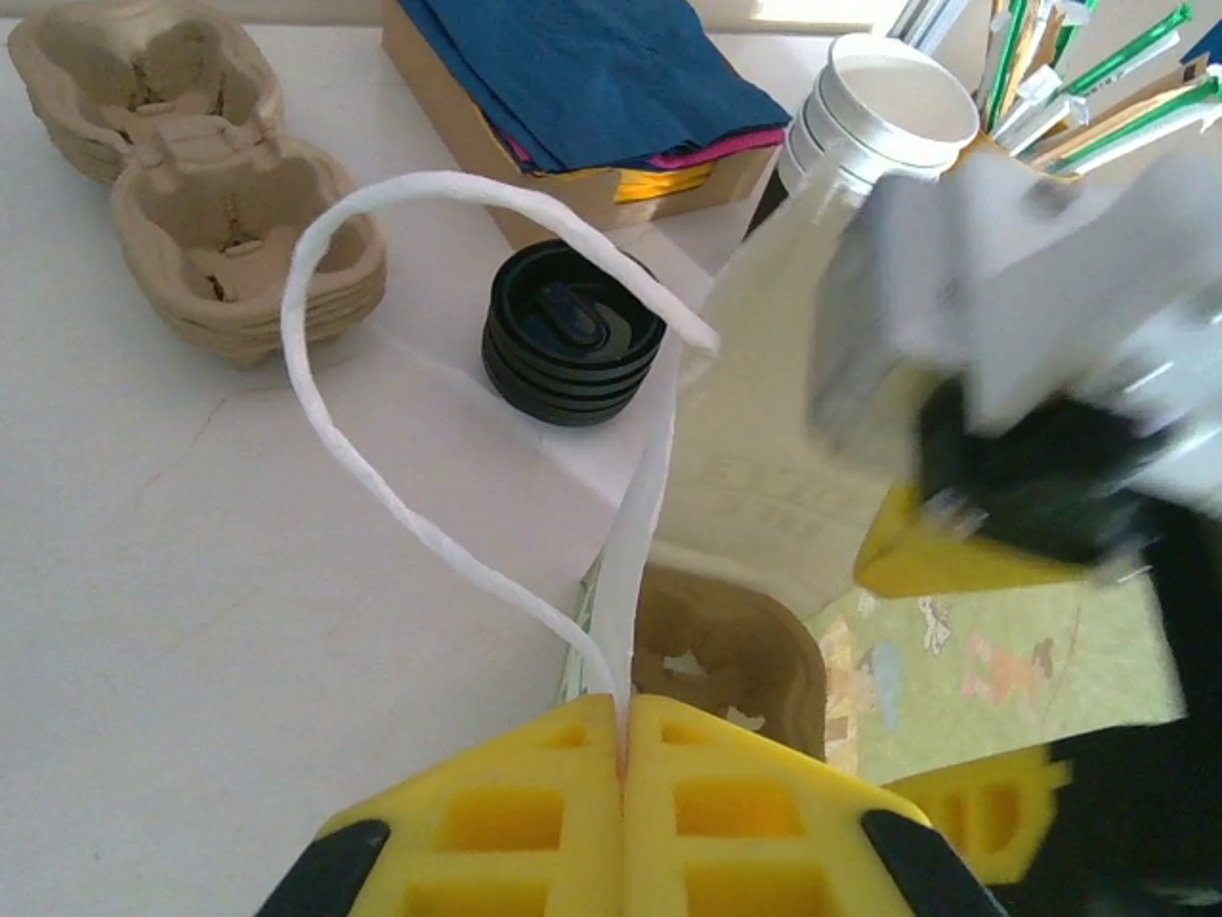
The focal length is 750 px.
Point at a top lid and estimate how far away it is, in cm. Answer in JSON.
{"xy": [892, 96], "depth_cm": 38.4}
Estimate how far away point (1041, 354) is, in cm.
7.5
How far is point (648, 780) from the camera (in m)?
0.07
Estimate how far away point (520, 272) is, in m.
0.38
